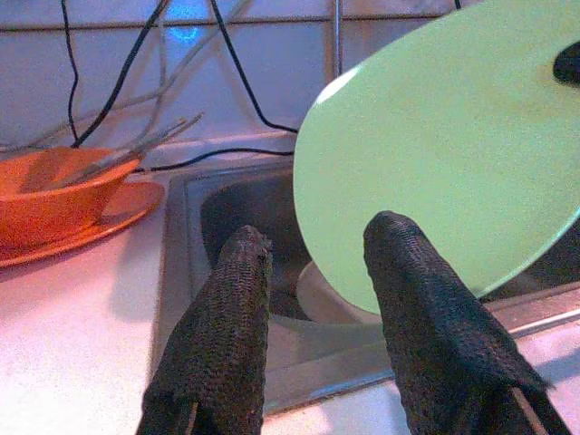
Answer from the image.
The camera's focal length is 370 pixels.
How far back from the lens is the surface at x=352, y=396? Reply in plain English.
The surface at x=352, y=396 appears at a camera distance of 6.6 in.

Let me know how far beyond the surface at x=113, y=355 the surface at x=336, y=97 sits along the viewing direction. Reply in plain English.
The extra depth of the surface at x=336, y=97 over the surface at x=113, y=355 is 4.4 in.

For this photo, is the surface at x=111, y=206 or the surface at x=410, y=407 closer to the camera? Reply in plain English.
Comparing the surface at x=111, y=206 and the surface at x=410, y=407, the smaller distance from the camera belongs to the surface at x=410, y=407.

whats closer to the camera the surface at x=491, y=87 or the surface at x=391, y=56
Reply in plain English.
Of the surface at x=491, y=87 and the surface at x=391, y=56, the camera is closer to the surface at x=491, y=87.

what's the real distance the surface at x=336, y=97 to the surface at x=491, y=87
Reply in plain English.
The distance from the surface at x=336, y=97 to the surface at x=491, y=87 is 5.3 in.

